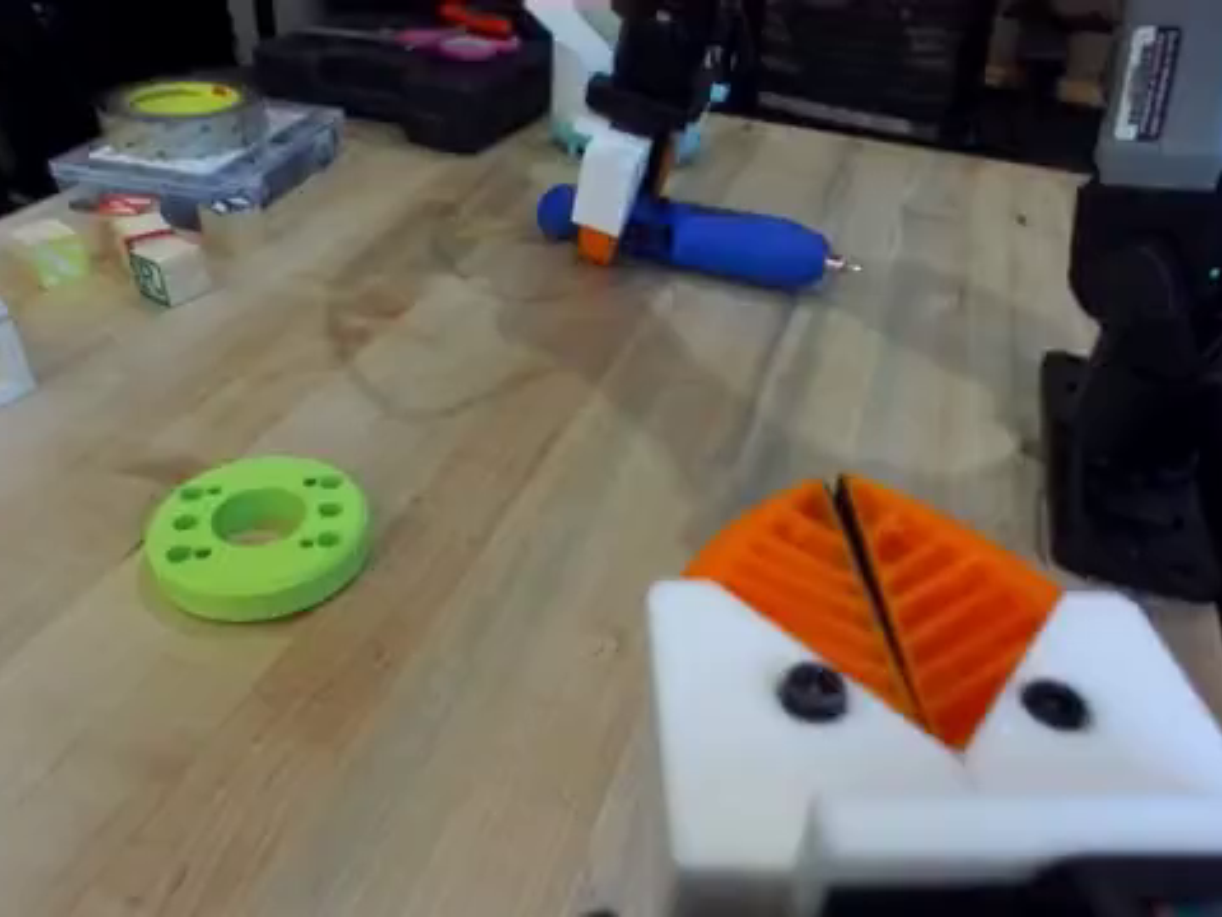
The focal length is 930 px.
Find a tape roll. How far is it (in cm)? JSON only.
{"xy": [174, 118], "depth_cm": 64.9}
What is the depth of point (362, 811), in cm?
30.6
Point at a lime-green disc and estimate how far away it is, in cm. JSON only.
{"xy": [258, 531], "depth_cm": 40.5}
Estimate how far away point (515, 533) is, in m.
0.419
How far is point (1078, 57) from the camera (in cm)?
154.4
